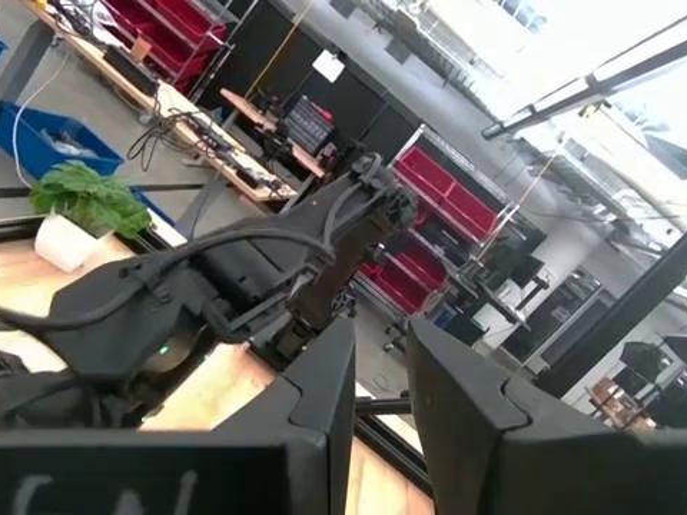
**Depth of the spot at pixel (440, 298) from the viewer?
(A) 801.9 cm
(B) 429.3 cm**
(B) 429.3 cm

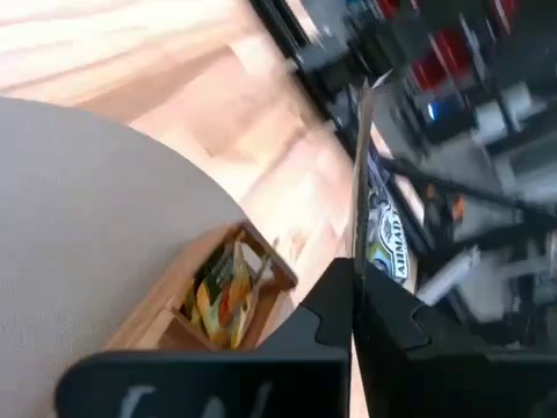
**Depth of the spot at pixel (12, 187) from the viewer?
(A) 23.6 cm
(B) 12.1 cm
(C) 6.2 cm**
(A) 23.6 cm

